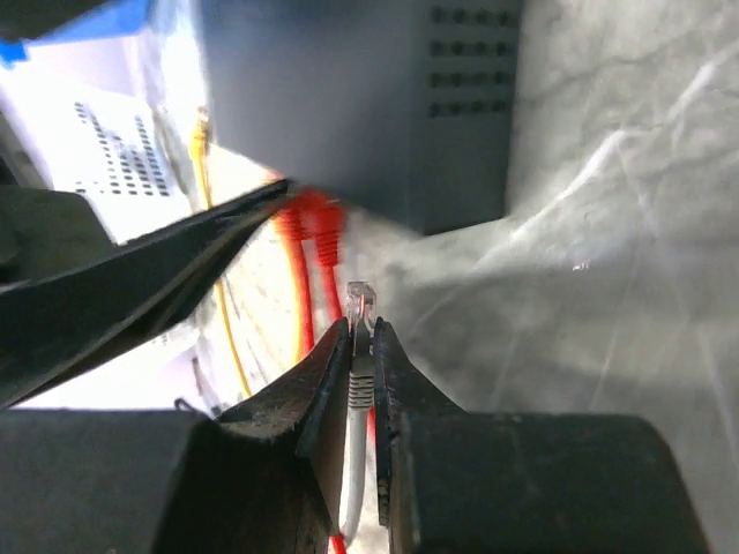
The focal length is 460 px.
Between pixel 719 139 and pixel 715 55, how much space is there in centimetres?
1.1

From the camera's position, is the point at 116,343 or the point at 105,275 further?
the point at 116,343

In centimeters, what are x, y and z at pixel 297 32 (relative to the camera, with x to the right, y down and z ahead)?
(-2.0, -6.0, 11.2)

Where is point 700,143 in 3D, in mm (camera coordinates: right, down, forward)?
(47, -19, 65)

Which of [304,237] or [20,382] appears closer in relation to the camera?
[20,382]

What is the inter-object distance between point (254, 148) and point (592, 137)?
0.387 feet

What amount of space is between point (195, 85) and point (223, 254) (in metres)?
0.218

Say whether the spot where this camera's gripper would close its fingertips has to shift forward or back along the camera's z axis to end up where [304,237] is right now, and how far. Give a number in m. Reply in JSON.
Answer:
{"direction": "forward", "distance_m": 0.044}

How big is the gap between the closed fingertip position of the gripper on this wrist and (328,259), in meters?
0.036

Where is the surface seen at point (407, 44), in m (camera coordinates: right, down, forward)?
(0.005, -0.040, 0.078)

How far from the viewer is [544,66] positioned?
0.275 feet

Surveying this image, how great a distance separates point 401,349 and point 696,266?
6.5cm

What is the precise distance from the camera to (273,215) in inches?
6.31

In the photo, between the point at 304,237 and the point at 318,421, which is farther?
the point at 304,237

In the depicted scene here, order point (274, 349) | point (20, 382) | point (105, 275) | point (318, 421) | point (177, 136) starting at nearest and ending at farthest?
point (318, 421) < point (20, 382) < point (105, 275) < point (274, 349) < point (177, 136)

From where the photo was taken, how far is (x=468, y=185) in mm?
95

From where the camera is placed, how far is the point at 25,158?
0.159m

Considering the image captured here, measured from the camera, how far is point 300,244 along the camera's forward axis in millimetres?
199

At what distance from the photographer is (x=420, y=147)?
0.086 metres

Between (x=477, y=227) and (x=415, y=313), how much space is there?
4.2 cm

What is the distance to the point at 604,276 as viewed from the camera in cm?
8.3

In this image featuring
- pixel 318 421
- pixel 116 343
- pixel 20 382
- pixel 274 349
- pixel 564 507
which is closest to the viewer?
pixel 564 507

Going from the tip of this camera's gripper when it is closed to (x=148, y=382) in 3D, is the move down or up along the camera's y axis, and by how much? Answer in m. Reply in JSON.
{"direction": "down", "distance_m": 0.169}

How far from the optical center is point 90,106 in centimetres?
47.7

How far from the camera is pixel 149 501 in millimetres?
30

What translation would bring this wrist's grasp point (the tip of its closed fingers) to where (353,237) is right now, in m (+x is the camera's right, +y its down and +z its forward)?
(-0.004, -0.032, 0.016)

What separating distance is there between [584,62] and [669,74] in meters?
0.015
